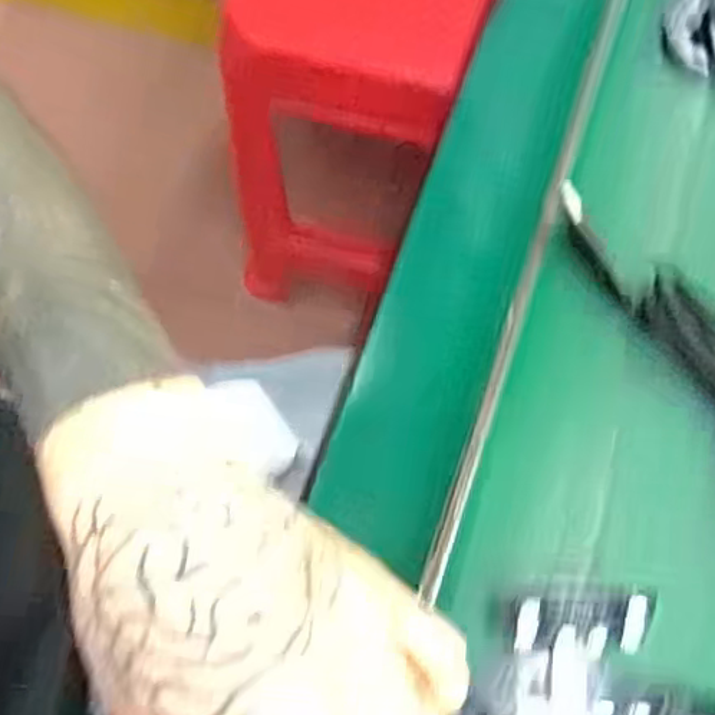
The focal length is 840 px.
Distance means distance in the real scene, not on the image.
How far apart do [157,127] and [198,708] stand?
134.9 centimetres

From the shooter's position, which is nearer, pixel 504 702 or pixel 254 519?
pixel 254 519

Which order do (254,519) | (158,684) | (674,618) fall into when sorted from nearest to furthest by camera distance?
1. (158,684)
2. (254,519)
3. (674,618)

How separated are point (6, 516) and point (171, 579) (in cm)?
14.6

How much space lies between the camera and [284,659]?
210mm

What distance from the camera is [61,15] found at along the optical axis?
134.2cm

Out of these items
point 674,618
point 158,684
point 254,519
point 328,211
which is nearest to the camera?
point 158,684

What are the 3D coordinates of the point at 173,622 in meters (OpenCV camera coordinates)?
(-0.047, 0.067, 0.214)

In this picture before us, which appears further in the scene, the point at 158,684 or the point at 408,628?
the point at 408,628

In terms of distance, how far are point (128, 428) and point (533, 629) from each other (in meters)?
0.151

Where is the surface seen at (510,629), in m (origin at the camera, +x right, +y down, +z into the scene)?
(0.053, 0.094, 0.289)

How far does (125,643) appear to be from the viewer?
0.216m

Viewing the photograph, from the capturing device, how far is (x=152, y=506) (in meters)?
0.227

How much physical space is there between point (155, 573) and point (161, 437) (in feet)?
0.133

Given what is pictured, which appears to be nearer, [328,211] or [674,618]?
[674,618]

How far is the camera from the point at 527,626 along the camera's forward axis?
284mm

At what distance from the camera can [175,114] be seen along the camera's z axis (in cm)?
140.5

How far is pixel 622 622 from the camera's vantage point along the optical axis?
28.7 cm

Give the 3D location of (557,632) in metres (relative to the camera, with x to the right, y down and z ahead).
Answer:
(0.071, 0.096, 0.293)

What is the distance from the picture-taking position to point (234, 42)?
80.5 cm

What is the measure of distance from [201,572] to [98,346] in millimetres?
81

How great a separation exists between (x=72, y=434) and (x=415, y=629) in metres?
0.114

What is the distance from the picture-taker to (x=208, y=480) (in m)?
0.236
